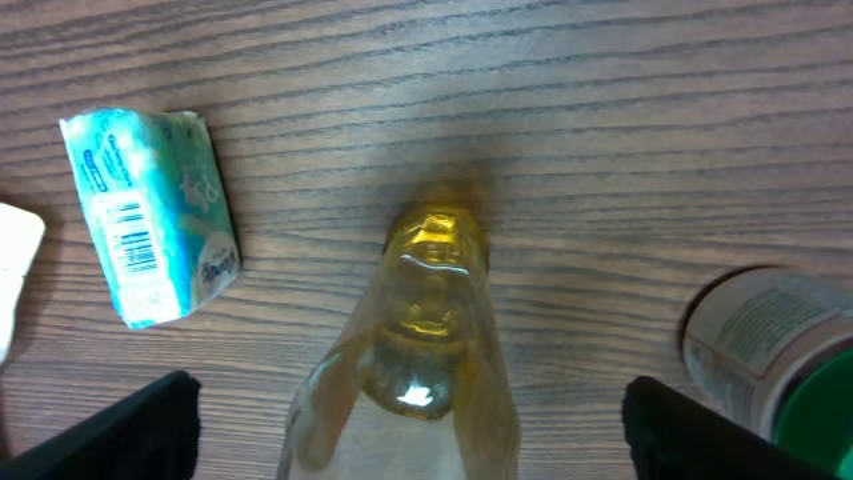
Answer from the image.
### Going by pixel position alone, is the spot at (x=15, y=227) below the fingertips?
No.

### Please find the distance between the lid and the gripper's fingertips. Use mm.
117 millimeters.

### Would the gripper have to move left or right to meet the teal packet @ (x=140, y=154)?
Left.

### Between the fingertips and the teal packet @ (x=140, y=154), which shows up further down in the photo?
The fingertips.

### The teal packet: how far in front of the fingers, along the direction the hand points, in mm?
70 millimeters.

